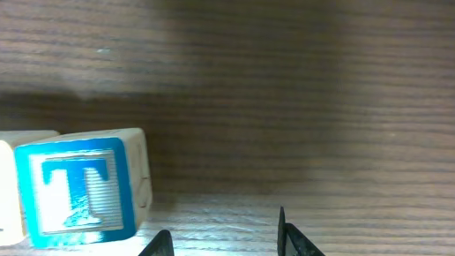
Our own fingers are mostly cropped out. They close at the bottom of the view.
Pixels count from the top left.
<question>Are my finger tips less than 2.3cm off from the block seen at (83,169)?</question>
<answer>No.</answer>
